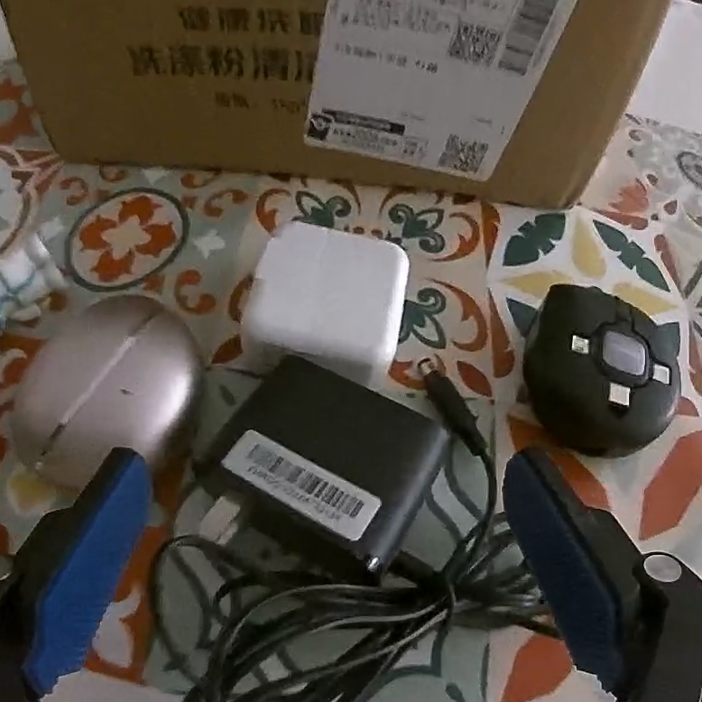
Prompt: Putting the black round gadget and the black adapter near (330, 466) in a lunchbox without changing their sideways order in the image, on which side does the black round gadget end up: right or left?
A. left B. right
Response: B

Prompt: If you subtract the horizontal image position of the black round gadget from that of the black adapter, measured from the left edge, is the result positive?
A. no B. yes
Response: A

